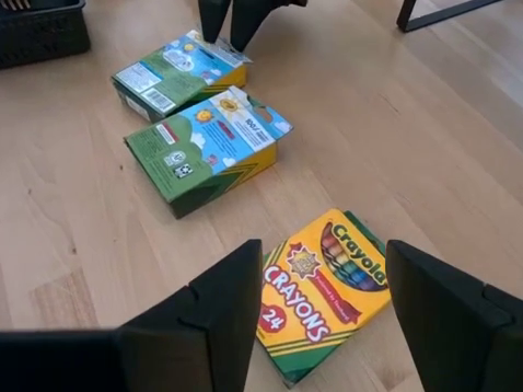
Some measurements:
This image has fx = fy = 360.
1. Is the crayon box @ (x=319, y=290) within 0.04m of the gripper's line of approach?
No
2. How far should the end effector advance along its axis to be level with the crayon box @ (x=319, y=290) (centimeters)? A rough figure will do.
About 10cm, forward only.
